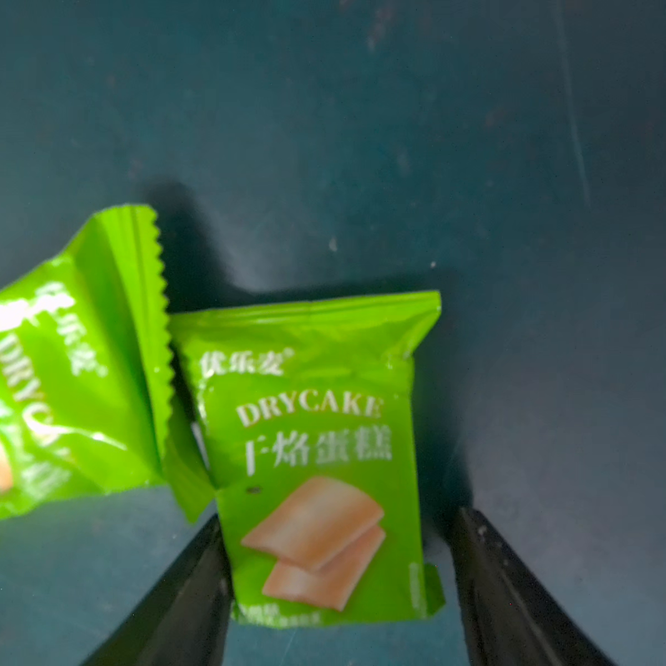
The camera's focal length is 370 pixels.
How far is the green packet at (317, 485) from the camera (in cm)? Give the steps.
Physical size: about 6.7 cm
Edges: (304, 302), (328, 624)
Size in pixels = sqrt((328 - 304)^2 + (624 - 302)^2) = 323 px
Depth = focal length * physical size / size in pixels = 370 * 6.7 / 323 = 7.7 cm
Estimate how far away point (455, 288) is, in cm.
8.4
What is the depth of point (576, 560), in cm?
10.3
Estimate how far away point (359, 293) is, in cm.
8.4
